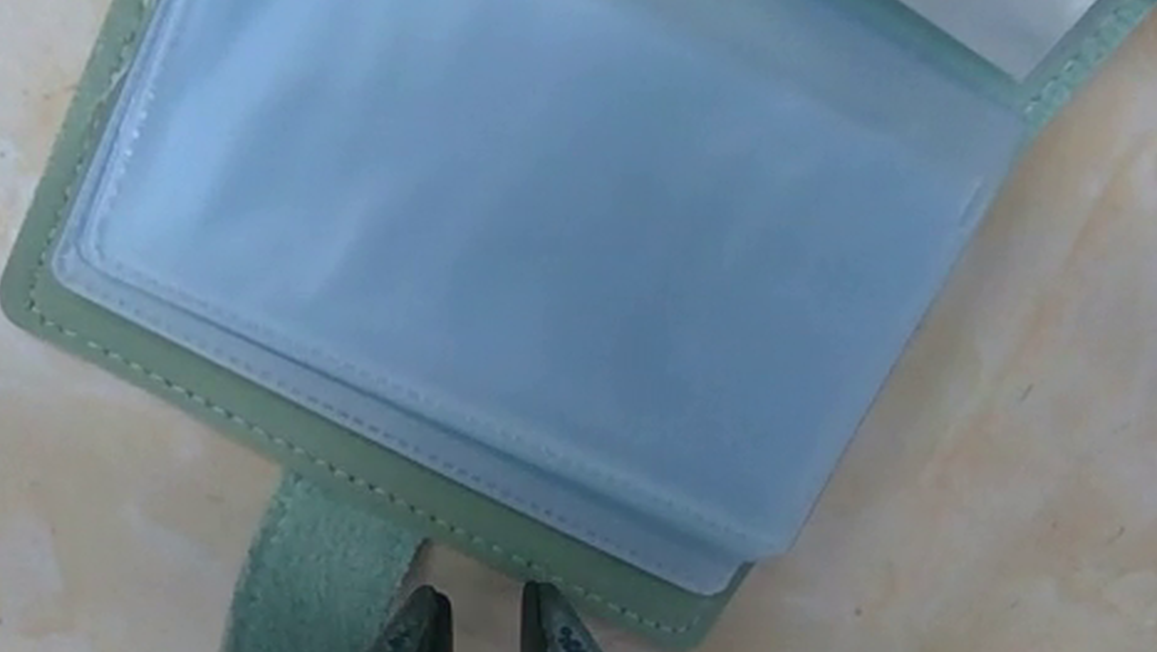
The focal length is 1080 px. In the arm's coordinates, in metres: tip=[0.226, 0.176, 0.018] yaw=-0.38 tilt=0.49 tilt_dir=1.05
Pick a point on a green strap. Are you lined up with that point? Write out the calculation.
Green strap: pixel (325, 566)
Going straight down, the gripper lands at: (482, 588)
Gap right in the picture ≈ -0.022 m
Gap up in the picture ≈ 0.005 m
Picture right, in the arm's axes = (cos(yaw), sin(yaw)) = (cos(-0.38), sin(-0.38)) = (0.929, -0.371)
Picture up, in the arm's axes = (-sin(yaw), cos(yaw)) = (0.371, 0.929)
Move = gap right · picture right + gap up · picture up = -0.022 · (0.929, -0.371) + 0.005 · (0.371, 0.929) = (-0.019, 0.013) m
Target = tip + move = (0.226, 0.176) + (-0.019, 0.013) = (0.207, 0.189) m
Length of the move = √((-0.019)² + 0.013²) = 0.023 m
Lined up (within 0.02 m)? 0.023 ≥ 0.02, so no
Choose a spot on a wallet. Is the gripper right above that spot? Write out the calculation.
Wallet: pixel (516, 187)
Going straight down, the gripper lands at: (482, 588)
Gap right in the picture ≈ 0.004 m
Gap up in the picture ≈ 0.058 m
Picture right, in the arm's axes = (cos(yaw), sin(yaw)) = (cos(-0.38), sin(-0.38)) = (0.929, -0.371)
Picture up, in the arm's axes = (-sin(yaw), cos(yaw)) = (0.371, 0.929)
Move = gap right · picture right + gap up · picture up = 0.004 · (0.929, -0.371) + 0.058 · (0.371, 0.929) = (0.025, 0.052) m
Target = tip + move = (0.226, 0.176) + (0.025, 0.052) = (0.251, 0.228) m
Length of the move = √(0.025² + 0.052²) = 0.058 m
Lined up (within 0.02 m)? 0.058 ≥ 0.02, so no
